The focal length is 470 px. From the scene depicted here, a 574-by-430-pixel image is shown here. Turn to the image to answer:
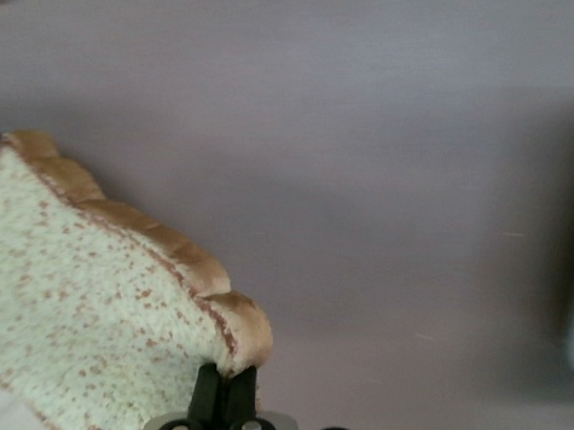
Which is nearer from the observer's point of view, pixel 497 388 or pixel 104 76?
pixel 104 76

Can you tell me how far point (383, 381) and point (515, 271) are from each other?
14.1cm

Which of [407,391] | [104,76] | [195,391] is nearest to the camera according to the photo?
[195,391]

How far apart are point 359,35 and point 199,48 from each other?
107 mm

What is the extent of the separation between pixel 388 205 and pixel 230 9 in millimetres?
177

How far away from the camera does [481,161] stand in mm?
361

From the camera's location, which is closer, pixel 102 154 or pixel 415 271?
pixel 102 154

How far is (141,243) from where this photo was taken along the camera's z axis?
0.149m

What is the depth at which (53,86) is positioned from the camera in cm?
28.5

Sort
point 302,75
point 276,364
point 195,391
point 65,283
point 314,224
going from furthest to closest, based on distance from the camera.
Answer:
point 276,364 > point 314,224 > point 302,75 > point 65,283 > point 195,391

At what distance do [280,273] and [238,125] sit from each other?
0.113 meters

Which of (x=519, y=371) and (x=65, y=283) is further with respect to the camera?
(x=519, y=371)

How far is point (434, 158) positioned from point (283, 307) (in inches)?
6.22

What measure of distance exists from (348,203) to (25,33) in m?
0.239

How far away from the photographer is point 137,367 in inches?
6.25

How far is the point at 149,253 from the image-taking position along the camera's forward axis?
5.84 inches

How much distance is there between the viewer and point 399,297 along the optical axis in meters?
0.376

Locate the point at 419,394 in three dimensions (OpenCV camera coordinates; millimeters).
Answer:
(113, 154, 404)

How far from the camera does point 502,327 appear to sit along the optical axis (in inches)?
15.89

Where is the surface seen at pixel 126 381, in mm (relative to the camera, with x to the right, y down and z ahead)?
(-57, 59, 161)

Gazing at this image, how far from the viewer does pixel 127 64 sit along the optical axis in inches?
11.48

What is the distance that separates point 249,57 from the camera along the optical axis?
30.7 centimetres

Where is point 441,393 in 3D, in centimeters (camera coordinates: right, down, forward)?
(13.3, 15.4, 40.8)
